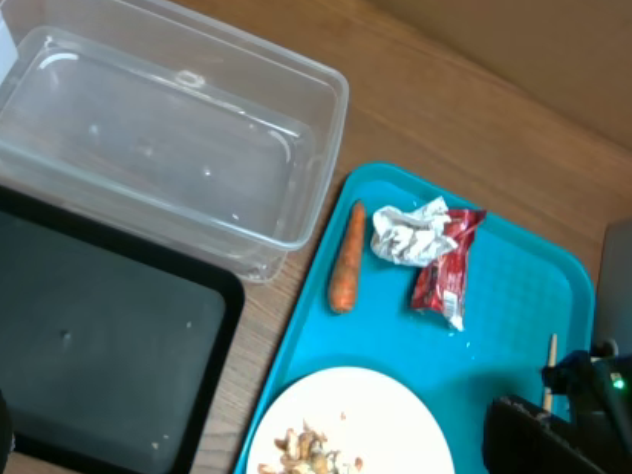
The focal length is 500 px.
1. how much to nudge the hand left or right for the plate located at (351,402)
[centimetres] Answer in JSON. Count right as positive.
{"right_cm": 9.2}
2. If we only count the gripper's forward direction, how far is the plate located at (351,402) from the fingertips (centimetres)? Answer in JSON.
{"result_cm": 27.1}
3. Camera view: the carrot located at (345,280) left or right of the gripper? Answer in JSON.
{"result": "right"}
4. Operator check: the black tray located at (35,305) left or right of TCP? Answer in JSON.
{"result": "left"}
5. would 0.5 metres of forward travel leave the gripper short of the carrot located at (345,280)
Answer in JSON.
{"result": false}
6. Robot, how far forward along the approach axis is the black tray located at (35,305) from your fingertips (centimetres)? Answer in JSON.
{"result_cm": 28.6}
